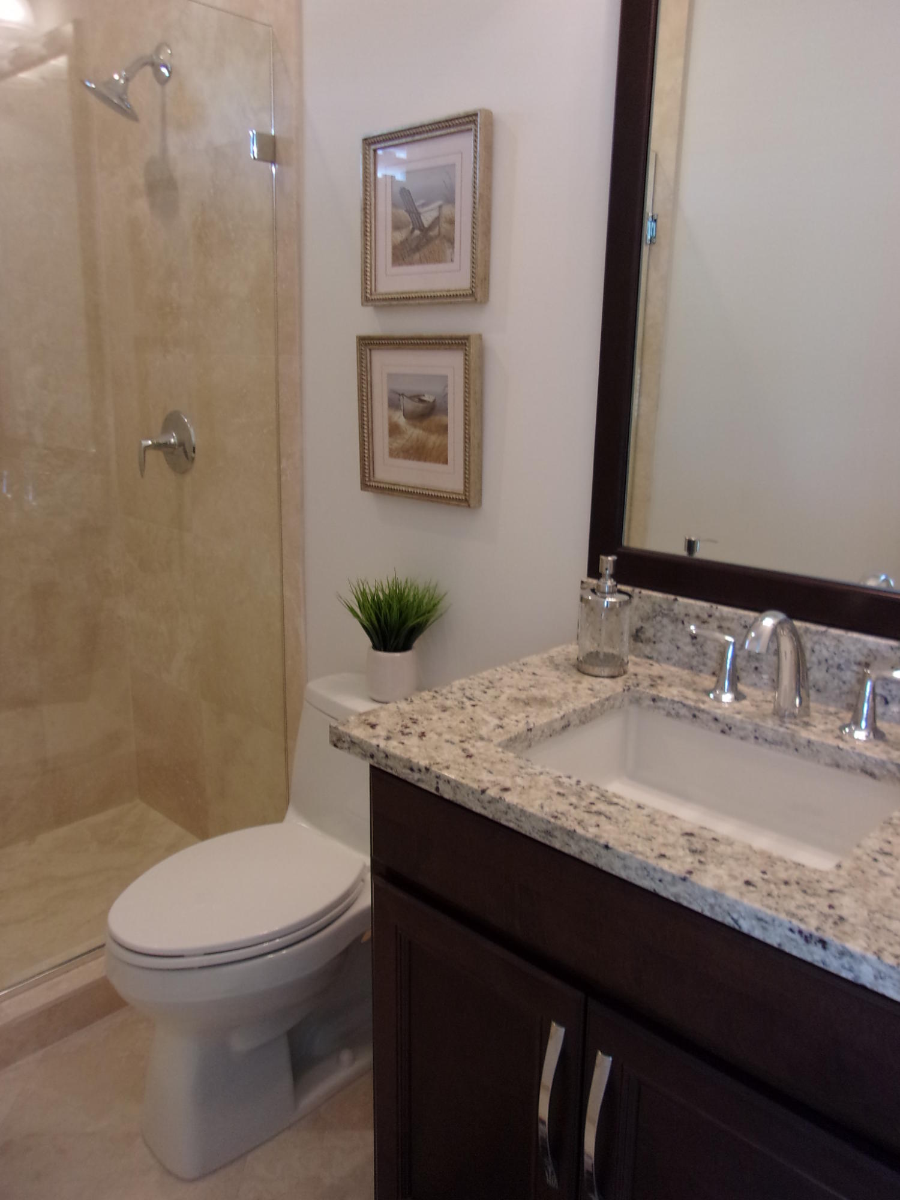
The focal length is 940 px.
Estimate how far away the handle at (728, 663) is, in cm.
138.6
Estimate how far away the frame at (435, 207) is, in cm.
173.9
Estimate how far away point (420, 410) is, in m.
1.814
